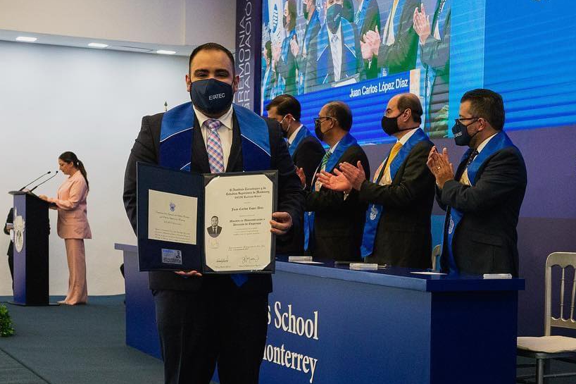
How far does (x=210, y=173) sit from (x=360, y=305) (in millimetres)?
1471

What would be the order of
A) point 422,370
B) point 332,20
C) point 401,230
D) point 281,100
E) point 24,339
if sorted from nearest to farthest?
point 422,370 → point 401,230 → point 281,100 → point 24,339 → point 332,20

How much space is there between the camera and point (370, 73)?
8.80 metres

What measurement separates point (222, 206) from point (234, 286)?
0.29 metres

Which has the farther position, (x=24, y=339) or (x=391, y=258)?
(x=24, y=339)

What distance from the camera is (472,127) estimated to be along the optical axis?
4.50 m

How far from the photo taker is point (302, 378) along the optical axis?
15.6 feet

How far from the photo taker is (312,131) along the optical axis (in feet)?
33.2

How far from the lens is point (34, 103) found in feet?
38.3

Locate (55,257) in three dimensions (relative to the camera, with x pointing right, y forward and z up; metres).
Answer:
(-2.80, 11.93, -0.80)

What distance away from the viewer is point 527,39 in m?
6.91

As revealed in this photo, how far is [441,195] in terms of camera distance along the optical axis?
4.46 metres

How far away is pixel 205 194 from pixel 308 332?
189 cm

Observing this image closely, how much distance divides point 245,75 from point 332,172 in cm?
636

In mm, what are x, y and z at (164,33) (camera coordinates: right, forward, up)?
(-1431, 11518, 1844)

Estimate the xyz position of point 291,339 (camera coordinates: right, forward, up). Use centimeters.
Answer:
(2, 490, -75)

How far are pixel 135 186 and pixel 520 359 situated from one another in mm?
4014

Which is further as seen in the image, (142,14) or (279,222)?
(142,14)

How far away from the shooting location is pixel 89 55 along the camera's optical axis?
39.2ft

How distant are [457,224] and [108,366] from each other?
2.83m

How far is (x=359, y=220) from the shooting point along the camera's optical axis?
5.88m

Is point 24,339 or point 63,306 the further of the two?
point 63,306

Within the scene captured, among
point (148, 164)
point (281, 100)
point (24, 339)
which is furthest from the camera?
point (24, 339)
